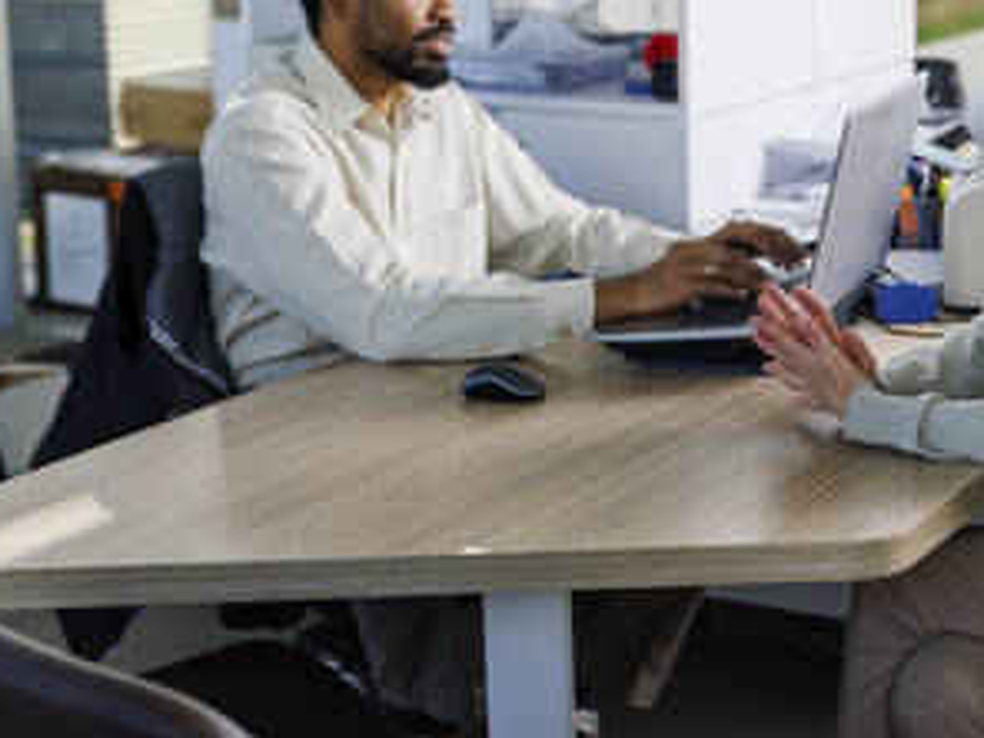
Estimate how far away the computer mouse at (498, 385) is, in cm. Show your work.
Edge pixels: (463, 380), (545, 385)
Physical size ~ 10.1 cm
Apparent size = sqrt((545 - 463)**2 + (385 - 380)**2) = 82 px
Focal length ~ 2040 px
Distance = focal length * physical size / apparent size = 2040 * 10.1 / 82 = 251.3 cm
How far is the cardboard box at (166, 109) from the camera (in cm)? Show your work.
Edge pixels: (118, 108), (215, 108)
Physical size ~ 27.1 cm
Apparent size = 215 - 118 = 97 px
Distance = focal length * physical size / apparent size = 2040 * 27.1 / 97 = 569.9 cm
